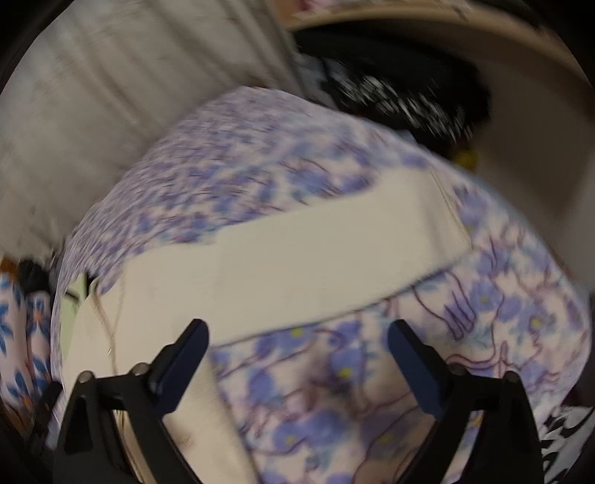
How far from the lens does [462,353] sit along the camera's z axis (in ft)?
0.522

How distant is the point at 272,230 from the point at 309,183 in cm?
10.0

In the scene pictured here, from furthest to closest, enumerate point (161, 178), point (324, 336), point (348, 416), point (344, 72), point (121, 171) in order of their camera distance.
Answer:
1. point (121, 171)
2. point (344, 72)
3. point (161, 178)
4. point (324, 336)
5. point (348, 416)

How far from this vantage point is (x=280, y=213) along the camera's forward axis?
1.122 ft

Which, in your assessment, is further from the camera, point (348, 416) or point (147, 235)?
point (147, 235)

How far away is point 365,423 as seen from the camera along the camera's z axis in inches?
6.29

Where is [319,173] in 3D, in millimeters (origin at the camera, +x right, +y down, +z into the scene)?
(35, -134, 354)

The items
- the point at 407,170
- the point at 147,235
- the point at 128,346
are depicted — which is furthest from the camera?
the point at 147,235

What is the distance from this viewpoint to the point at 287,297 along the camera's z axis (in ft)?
0.882

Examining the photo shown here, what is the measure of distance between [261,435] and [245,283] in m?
0.193

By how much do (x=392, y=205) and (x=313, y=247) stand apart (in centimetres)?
11.7

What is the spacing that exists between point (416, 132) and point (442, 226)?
438 millimetres

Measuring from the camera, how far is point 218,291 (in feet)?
0.986

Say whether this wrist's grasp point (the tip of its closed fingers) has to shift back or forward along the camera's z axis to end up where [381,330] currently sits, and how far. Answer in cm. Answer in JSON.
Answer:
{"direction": "forward", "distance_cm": 7.8}

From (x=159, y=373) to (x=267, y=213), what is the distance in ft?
1.023

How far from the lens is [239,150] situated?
1.636 feet

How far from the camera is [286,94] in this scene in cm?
57.5

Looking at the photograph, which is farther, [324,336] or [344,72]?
[344,72]

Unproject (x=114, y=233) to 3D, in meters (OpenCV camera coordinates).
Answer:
(-0.605, -0.076, 0.567)

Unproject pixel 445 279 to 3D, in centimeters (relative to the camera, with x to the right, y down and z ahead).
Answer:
(15.7, 2.5, 20.6)

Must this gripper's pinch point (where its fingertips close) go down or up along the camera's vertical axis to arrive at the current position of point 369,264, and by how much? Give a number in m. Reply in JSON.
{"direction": "up", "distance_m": 0.027}

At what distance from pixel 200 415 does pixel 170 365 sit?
214 millimetres

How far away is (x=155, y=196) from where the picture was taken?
553mm

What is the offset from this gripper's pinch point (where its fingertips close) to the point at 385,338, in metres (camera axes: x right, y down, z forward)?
(0.083, 0.043, 0.072)

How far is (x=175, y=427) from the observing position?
203 mm

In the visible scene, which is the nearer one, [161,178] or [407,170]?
[407,170]

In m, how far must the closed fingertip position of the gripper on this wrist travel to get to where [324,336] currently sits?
0.113
